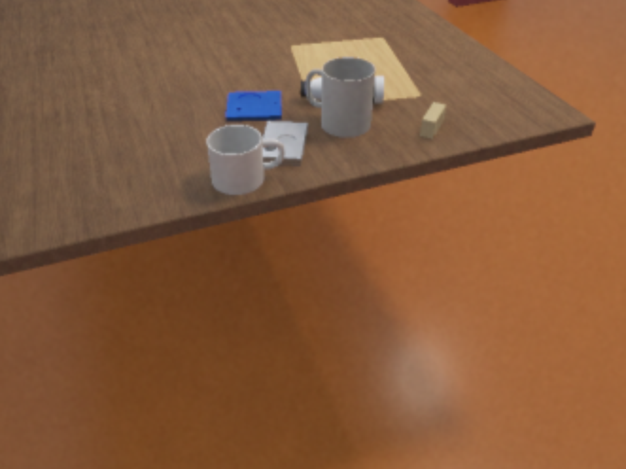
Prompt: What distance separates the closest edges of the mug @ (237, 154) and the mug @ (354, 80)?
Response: 0.130 m

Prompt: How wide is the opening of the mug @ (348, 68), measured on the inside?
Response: 0.082 m

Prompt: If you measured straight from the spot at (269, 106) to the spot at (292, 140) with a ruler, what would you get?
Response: 0.120 m

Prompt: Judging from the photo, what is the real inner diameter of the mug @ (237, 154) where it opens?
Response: 0.077 m

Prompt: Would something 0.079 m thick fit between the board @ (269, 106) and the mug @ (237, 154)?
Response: yep

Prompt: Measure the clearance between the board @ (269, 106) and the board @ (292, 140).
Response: 0.027 m

